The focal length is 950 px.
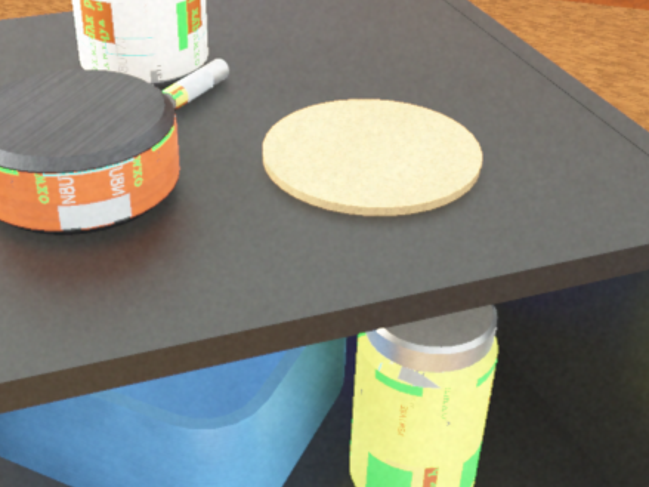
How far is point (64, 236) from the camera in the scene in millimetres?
365

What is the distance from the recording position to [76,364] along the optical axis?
0.305 m

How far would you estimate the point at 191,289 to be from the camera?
1.115ft

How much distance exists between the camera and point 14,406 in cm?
30.4

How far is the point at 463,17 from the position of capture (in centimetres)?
55.8

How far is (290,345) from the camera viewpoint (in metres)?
0.334

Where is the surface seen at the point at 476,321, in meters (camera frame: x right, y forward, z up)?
(0.068, 0.430, -0.035)

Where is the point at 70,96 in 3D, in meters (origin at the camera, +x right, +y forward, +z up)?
(-0.105, 0.386, 0.060)

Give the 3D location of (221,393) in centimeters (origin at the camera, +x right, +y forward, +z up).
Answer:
(-6.0, 54.4, -8.6)

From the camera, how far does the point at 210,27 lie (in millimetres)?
539

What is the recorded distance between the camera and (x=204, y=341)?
318 millimetres

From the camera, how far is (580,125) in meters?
0.451
